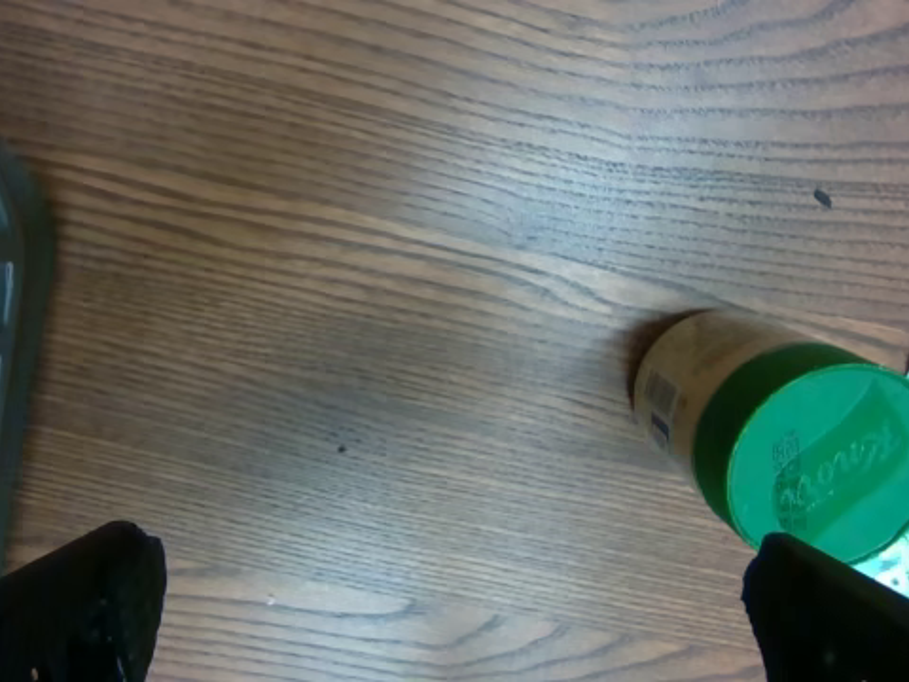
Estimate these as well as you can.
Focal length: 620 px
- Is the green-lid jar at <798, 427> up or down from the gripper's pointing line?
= down
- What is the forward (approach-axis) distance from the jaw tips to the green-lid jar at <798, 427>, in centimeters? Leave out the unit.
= 7.6
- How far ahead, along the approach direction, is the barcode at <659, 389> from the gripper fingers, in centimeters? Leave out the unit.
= 12.6
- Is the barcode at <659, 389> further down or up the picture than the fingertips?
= up
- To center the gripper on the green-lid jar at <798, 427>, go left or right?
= right
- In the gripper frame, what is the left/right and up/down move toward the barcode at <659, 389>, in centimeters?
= right by 7.8, down by 4.3
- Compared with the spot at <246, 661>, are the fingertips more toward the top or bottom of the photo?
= top
